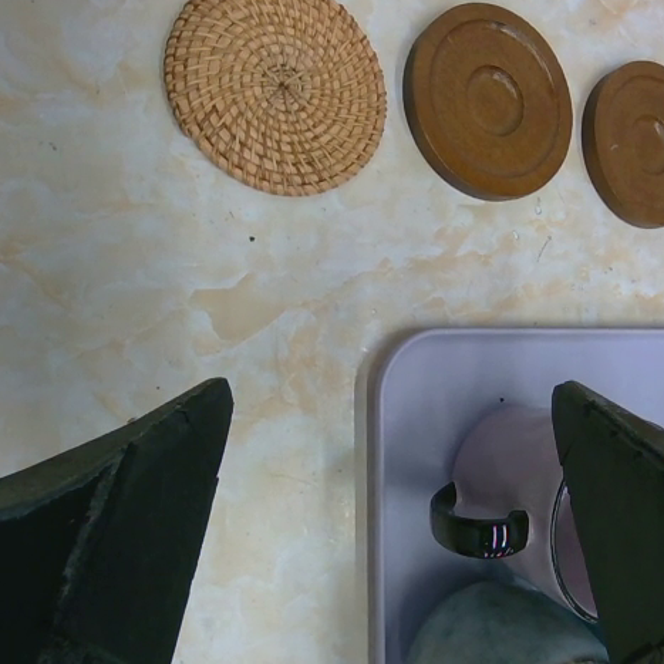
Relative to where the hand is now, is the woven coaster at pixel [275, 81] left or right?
left
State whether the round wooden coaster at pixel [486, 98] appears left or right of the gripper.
right
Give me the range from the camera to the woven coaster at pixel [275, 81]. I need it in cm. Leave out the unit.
26.0
